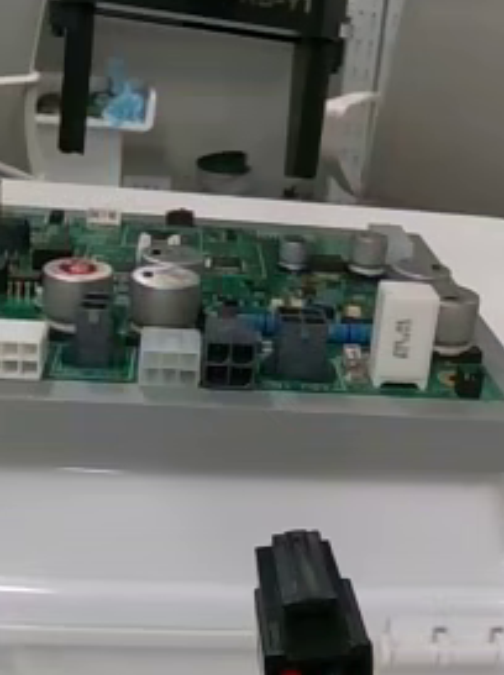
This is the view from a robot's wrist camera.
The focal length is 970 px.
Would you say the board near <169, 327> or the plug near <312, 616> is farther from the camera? board
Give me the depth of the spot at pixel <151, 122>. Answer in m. 2.611
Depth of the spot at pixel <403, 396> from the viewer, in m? 0.234
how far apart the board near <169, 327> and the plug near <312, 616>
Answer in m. 0.142
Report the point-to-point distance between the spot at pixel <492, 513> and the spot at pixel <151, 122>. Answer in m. 2.469
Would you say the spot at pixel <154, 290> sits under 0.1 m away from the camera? No
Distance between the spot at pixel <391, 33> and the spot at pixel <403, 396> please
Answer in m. 2.448
